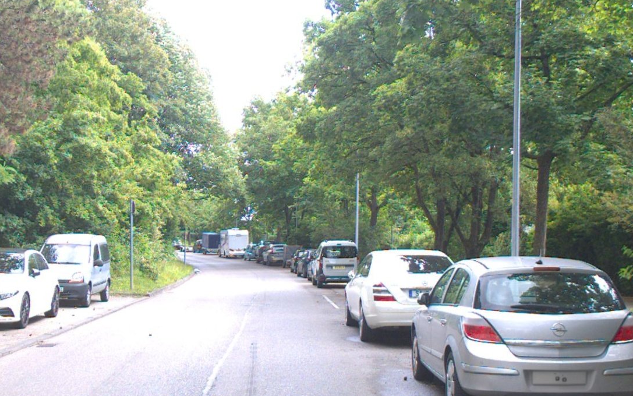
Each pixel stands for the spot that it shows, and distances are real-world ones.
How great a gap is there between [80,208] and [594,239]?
57.4 ft

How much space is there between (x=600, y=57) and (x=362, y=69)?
10.1 m

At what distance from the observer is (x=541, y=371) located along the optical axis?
826cm

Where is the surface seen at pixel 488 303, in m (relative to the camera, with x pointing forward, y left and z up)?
(8.58, -1.55, -0.91)

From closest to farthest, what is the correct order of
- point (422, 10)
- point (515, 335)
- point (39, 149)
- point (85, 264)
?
point (515, 335) → point (422, 10) → point (85, 264) → point (39, 149)

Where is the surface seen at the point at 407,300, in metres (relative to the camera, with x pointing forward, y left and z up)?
(15.17, -1.45, -1.57)

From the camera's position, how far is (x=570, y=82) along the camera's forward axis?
21637 millimetres

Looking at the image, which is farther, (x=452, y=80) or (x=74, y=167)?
(x=74, y=167)

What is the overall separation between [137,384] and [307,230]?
6373 centimetres

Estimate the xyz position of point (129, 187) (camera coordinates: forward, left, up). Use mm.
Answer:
(32586, 6545, 349)

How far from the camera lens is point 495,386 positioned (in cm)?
835

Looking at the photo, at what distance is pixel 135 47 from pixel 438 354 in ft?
178

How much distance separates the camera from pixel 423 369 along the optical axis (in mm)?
11347

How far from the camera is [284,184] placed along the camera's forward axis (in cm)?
7305

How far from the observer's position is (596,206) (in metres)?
30.5

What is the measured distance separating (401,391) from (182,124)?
54.6m

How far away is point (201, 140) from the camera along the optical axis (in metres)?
65.5

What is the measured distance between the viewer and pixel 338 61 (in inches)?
1127

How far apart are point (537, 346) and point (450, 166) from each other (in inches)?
697

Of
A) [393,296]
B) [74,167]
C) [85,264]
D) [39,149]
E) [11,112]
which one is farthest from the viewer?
[74,167]

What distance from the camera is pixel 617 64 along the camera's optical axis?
19.7 meters

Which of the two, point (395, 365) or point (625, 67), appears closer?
point (395, 365)

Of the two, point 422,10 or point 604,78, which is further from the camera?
point 604,78
